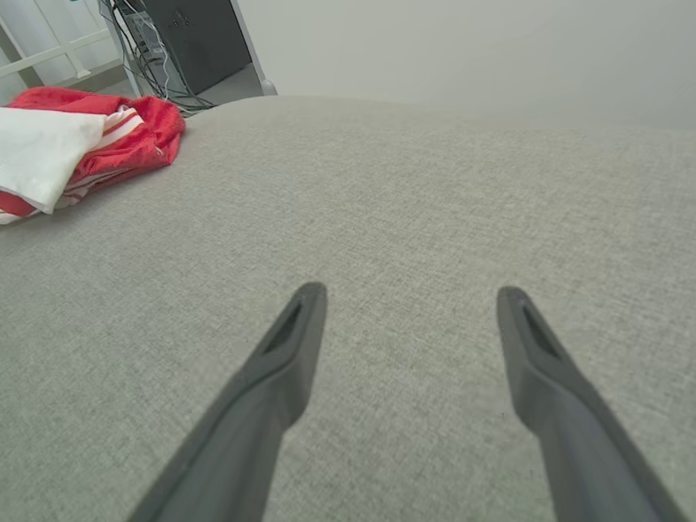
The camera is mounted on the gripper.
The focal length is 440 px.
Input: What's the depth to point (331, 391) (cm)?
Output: 15.4 centimeters, roughly.
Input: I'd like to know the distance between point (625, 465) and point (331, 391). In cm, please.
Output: The distance is about 10.7 centimeters.
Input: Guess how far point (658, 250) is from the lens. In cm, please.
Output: Around 16.1 centimeters.
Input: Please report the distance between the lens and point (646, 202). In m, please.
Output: Roughly 0.188 meters.
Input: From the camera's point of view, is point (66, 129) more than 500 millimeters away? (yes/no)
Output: No
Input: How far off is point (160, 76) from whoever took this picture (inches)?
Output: About 83.4 inches.
